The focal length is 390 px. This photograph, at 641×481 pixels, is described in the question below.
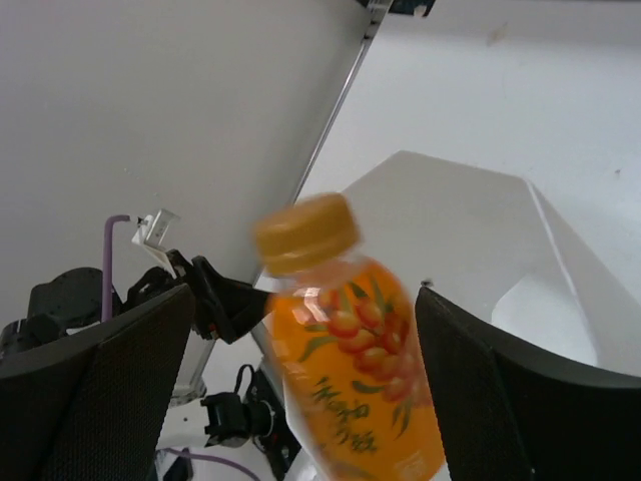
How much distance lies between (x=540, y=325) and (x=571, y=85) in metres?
0.278

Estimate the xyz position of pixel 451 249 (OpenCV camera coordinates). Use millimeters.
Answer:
(178, 3, 536)

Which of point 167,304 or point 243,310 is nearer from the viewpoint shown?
point 167,304

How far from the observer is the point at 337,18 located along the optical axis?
0.782m

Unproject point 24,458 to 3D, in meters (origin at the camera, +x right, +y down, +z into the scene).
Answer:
(-0.051, 0.036, 0.067)

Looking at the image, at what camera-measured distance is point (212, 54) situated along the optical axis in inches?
27.62

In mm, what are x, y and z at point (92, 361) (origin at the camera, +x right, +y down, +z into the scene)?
(-48, 24, 82)

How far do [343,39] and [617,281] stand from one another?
67.8cm

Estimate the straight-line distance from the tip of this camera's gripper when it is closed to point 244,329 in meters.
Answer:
0.311

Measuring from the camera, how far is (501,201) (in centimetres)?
49.2

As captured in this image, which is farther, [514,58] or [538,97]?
[514,58]

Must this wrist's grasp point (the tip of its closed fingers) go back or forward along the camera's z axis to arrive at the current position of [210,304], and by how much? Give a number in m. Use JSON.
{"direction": "forward", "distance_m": 0.275}

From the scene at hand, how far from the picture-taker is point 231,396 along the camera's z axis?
0.698m

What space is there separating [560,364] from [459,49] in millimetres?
618

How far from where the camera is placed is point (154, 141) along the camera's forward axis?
72.6cm

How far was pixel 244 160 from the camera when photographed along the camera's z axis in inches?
32.88

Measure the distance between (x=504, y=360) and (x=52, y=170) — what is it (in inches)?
30.85

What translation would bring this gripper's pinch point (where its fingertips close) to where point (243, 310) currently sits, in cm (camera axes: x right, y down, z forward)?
(-8.0, 5.5, 29.3)

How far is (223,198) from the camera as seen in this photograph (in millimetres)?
855

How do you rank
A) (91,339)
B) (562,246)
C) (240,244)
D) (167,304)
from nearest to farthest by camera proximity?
(91,339), (167,304), (562,246), (240,244)

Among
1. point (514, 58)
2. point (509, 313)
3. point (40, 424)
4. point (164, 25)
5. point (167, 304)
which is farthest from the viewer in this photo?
point (164, 25)

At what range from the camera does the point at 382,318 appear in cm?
14.9

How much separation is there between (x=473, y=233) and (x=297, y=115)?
0.492 m

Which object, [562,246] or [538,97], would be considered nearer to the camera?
[562,246]

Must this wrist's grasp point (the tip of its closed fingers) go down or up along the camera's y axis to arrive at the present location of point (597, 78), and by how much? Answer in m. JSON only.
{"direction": "up", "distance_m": 0.202}

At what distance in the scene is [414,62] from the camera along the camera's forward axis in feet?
2.125

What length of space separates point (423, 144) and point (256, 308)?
35.9 centimetres
